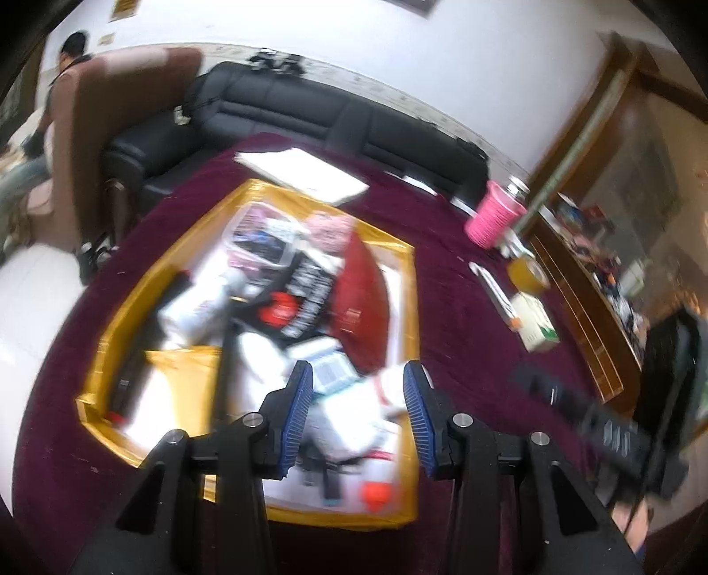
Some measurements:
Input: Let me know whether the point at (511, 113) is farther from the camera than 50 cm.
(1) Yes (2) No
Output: (1)
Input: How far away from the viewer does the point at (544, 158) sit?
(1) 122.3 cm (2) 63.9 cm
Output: (1)
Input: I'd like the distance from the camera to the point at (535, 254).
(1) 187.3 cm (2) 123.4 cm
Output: (2)
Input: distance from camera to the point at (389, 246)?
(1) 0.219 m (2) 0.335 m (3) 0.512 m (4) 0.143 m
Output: (2)
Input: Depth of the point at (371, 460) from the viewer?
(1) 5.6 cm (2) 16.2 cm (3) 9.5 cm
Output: (2)
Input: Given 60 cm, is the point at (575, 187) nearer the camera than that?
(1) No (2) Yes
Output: (1)
